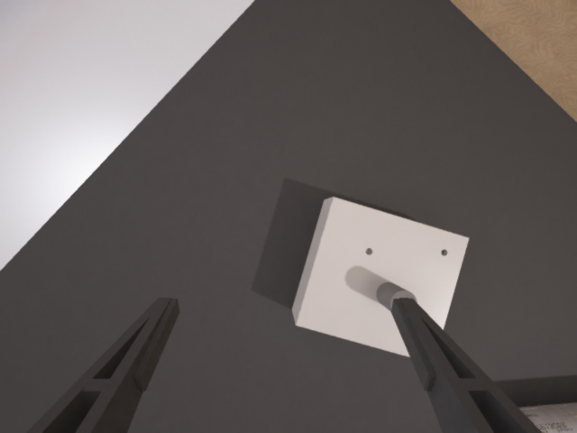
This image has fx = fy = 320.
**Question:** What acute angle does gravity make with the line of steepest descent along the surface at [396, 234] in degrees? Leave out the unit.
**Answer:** 90

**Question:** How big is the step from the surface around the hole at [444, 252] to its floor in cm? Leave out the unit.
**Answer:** 0.5

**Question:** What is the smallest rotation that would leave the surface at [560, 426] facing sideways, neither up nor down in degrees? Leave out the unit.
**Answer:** 29

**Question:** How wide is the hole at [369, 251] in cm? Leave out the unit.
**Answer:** 0.5

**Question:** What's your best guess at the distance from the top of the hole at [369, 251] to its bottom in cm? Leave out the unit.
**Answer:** 0.4

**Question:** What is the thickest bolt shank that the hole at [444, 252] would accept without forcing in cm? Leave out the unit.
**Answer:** 0.5

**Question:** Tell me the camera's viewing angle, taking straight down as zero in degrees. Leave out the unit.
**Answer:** 3

